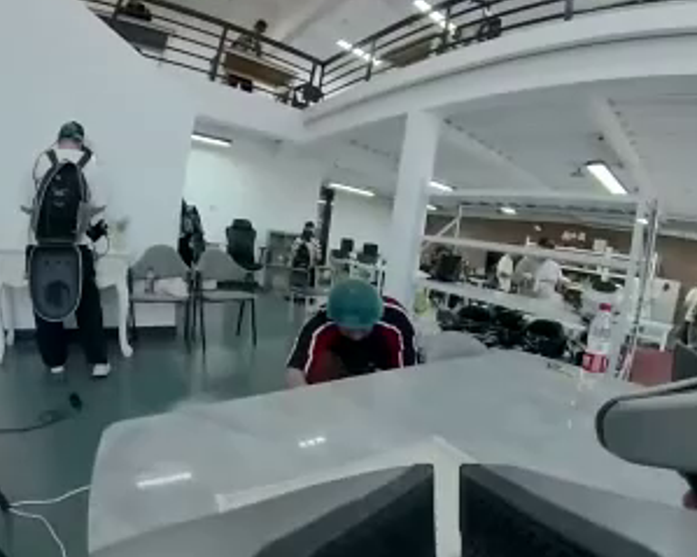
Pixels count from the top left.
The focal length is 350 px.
(1) Is the point at (541, 73) less than 3.9 m from the camera?
Solution: Yes.
(2) depth of the point at (534, 127)
Solution: 3.48 m.
(3) Please estimate how far the point at (534, 127) lies from the point at (541, 73).
Solution: 1.54 m.
(4) The point at (458, 89) — depth?
Solution: 2.79 m.
(5) Identify whichever of the point at (157, 378) and the point at (301, 29) lies farther from the camera.
Solution: The point at (301, 29).
(6) Do you think the point at (413, 416) or the point at (684, 85) is closer to the camera?
Solution: The point at (413, 416).
